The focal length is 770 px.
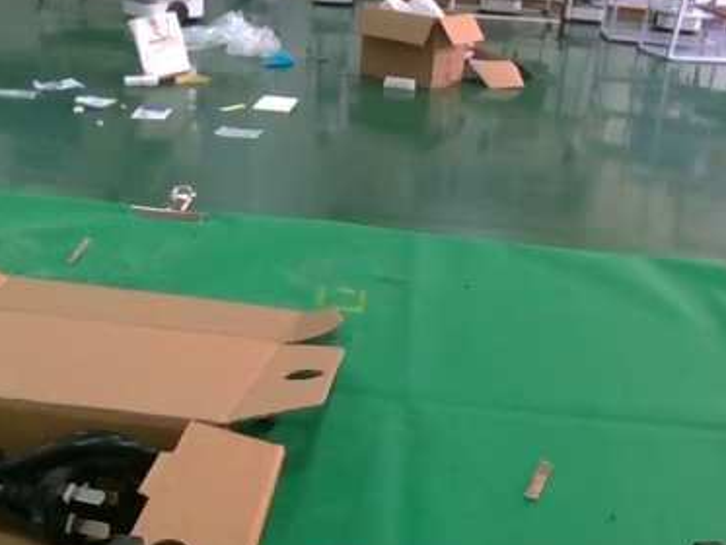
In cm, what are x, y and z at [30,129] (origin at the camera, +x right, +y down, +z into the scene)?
(-138.5, -59.7, 315.2)

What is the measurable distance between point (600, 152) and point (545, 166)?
0.328 metres

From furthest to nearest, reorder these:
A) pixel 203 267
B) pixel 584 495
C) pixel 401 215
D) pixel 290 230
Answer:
pixel 401 215 > pixel 290 230 > pixel 203 267 > pixel 584 495

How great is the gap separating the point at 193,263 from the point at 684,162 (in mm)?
3061

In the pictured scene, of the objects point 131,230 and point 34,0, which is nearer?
point 131,230

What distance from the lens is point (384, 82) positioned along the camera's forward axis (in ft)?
13.299

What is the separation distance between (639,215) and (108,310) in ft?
8.260

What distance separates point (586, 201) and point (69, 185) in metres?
1.897

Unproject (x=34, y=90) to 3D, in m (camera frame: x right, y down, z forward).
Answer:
(-1.561, -0.865, 3.582)

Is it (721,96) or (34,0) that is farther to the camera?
(34,0)

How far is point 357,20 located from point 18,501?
5.256m

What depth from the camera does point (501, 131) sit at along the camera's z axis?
3.494 meters

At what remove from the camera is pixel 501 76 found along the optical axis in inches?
162.60

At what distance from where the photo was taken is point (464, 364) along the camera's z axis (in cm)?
55.8

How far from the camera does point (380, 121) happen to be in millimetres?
3519

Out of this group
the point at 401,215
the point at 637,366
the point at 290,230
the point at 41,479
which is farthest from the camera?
the point at 401,215

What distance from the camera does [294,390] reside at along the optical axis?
1.463 ft

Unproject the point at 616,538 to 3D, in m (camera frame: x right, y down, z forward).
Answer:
(0.139, 0.146, 0.424)

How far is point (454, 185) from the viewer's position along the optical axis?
2.934m

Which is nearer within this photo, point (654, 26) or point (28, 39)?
point (28, 39)

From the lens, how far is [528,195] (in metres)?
2.896

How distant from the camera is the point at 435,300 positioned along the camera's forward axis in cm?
63.6

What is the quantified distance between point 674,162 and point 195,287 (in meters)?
3.060
